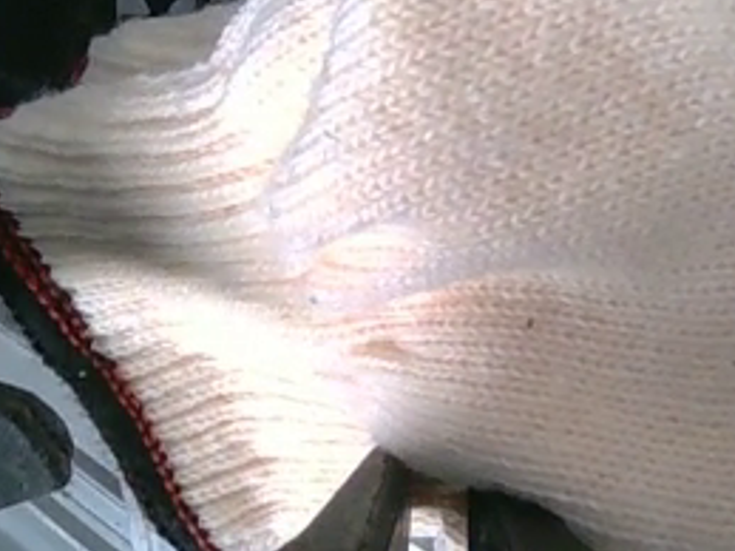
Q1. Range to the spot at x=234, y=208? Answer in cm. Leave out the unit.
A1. 12.8

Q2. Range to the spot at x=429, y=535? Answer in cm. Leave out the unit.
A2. 13.8

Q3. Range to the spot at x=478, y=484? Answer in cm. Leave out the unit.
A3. 12.0

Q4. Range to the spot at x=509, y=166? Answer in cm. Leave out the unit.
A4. 9.8

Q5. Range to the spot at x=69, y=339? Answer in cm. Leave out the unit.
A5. 15.1

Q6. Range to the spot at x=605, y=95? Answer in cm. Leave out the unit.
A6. 9.1

